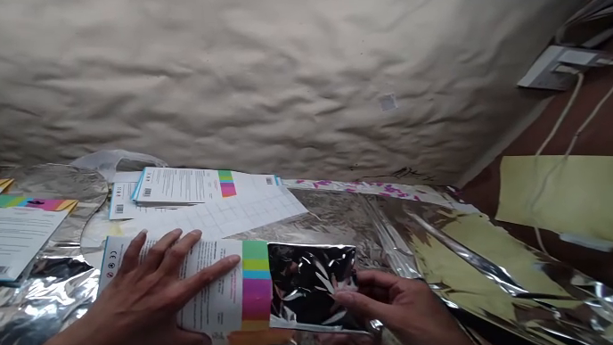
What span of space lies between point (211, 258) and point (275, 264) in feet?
0.259

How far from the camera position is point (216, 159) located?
0.616 metres

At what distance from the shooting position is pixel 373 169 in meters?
0.773

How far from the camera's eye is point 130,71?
16.55 inches

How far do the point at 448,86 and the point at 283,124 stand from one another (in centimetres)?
32.0

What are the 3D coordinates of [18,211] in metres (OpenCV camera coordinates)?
(-0.490, 0.091, 0.370)

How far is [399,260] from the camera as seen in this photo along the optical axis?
54.2 centimetres

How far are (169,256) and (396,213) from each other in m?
0.525

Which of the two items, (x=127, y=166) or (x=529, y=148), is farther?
(x=529, y=148)

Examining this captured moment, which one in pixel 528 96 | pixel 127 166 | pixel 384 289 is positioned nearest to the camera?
pixel 384 289

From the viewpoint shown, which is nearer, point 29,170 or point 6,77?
point 6,77

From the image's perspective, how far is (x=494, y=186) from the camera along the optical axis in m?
0.809

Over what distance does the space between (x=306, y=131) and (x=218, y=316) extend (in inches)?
17.96

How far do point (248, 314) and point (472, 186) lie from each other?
0.708 metres

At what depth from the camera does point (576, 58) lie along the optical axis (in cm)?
58.0

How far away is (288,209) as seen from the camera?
596mm

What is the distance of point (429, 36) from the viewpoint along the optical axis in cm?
51.9

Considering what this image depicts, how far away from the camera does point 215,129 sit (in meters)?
0.558

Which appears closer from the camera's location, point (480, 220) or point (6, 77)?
point (6, 77)

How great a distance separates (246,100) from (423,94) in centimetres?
34.3

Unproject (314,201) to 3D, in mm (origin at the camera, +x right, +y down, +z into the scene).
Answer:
(10, 86, 663)

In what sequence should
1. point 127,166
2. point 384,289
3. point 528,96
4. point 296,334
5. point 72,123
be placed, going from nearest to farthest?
point 384,289 < point 296,334 < point 72,123 < point 127,166 < point 528,96

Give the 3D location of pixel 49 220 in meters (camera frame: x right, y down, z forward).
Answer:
(-0.432, 0.109, 0.380)
